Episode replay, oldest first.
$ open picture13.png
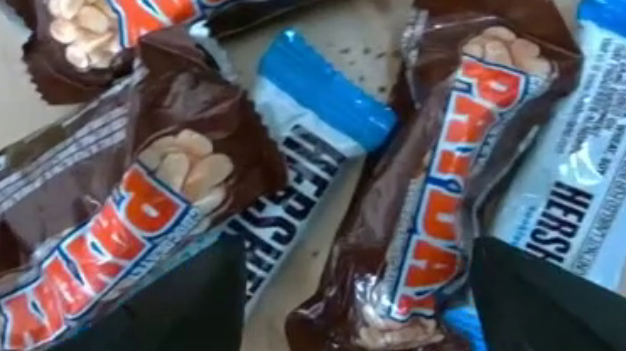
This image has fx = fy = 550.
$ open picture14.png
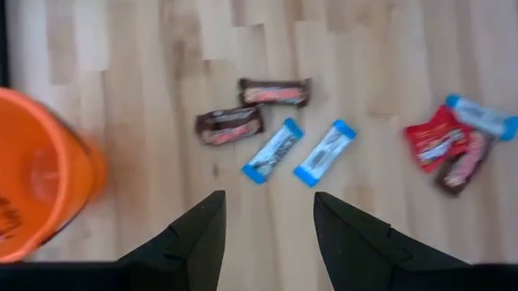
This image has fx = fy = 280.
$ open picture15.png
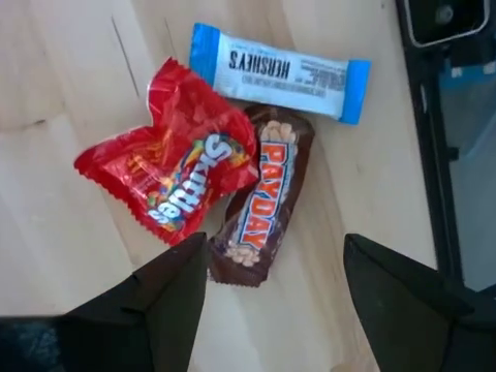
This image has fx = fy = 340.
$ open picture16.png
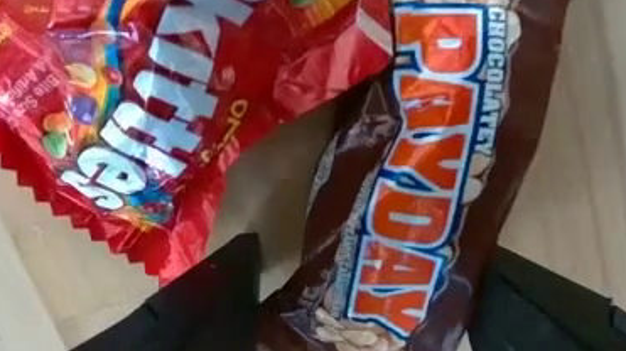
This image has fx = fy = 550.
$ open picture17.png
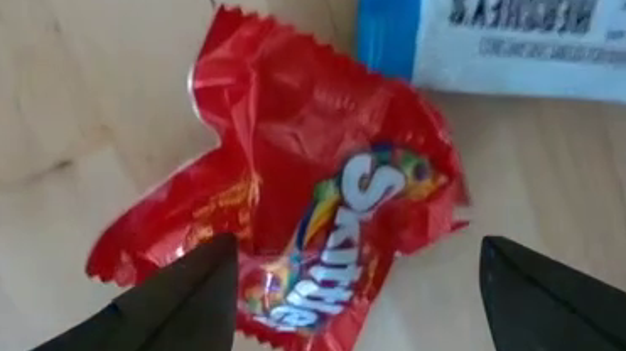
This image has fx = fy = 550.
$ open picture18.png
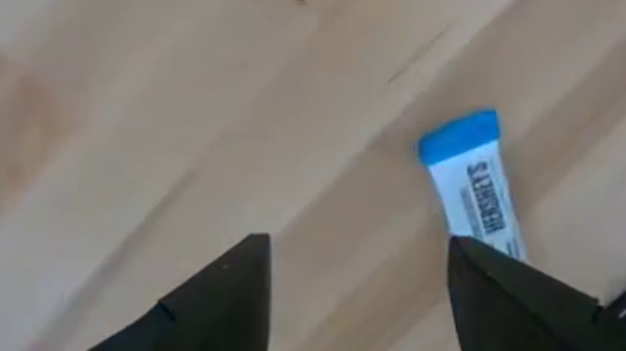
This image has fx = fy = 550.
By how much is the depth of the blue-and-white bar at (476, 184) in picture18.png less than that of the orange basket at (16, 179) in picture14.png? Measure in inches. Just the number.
5.5
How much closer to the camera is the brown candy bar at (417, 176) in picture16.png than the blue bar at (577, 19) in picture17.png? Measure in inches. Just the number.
1.3
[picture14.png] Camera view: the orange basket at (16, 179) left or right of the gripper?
left
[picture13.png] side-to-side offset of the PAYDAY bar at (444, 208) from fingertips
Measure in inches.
0.6 to the right
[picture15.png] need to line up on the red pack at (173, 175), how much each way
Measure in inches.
1.7 to the left, 0.4 up
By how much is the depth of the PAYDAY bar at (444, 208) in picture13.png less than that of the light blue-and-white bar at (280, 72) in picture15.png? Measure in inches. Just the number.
2.4
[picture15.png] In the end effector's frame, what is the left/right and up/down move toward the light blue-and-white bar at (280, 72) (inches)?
0.3 to the right, 2.1 up
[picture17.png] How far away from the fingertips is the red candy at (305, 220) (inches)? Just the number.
0.5
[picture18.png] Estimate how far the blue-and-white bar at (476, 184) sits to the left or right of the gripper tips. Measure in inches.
2.2 to the right
